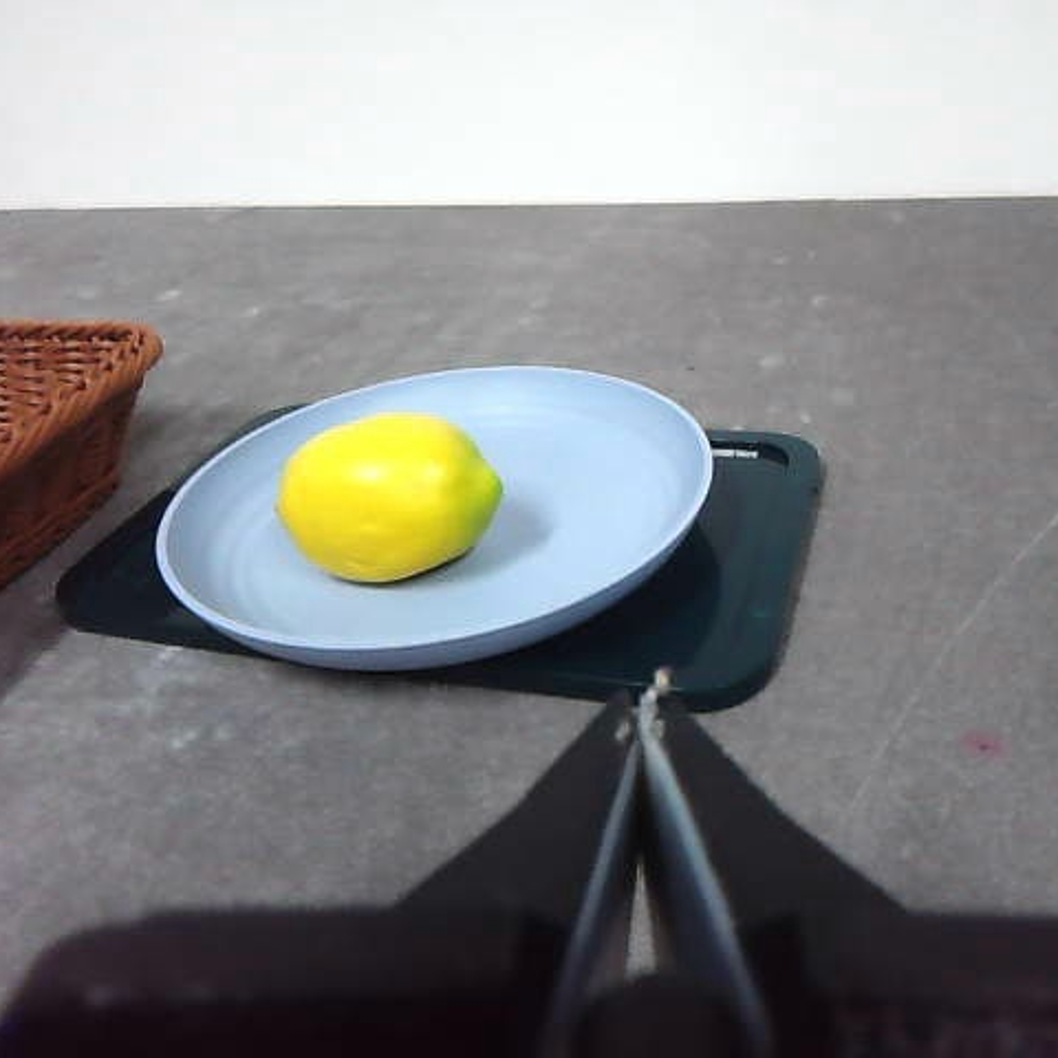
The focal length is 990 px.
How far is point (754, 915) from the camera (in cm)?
7.6
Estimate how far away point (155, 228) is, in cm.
80.4
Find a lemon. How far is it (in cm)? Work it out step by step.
Pixel: (391, 494)
Edge pixels: (291, 534), (482, 458)
Size in pixels = sqrt((482 - 291)**2 + (534 - 458)**2) = 206 px
Real size ~ 7.0 cm
Distance from the camera = focal length * real size / size in pixels = 990 * 7.0 / 206 = 33.6 cm
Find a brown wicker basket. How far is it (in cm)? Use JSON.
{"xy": [18, 384], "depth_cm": 45.4}
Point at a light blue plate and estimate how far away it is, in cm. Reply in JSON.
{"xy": [602, 461], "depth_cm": 40.9}
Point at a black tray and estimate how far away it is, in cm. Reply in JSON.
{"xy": [708, 618], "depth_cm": 33.1}
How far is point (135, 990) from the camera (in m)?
0.05
